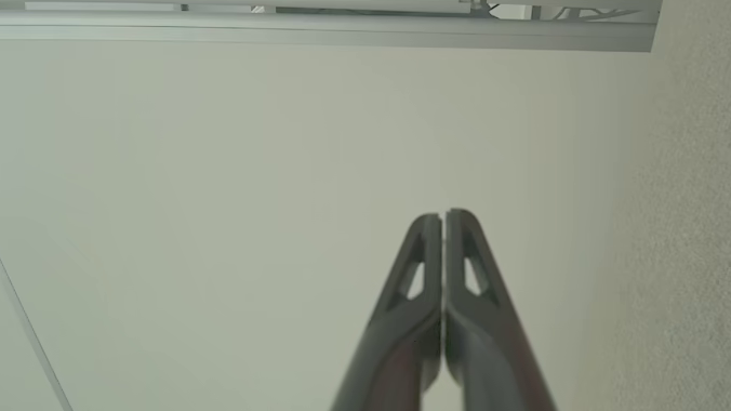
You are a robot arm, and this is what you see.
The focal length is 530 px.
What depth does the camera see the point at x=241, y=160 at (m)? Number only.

0.836

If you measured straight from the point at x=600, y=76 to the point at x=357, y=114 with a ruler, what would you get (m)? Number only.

0.338

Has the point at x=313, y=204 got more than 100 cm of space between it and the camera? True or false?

false

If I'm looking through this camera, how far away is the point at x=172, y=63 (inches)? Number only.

30.4

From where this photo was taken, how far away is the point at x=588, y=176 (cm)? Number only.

74.4

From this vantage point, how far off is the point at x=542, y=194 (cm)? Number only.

77.4

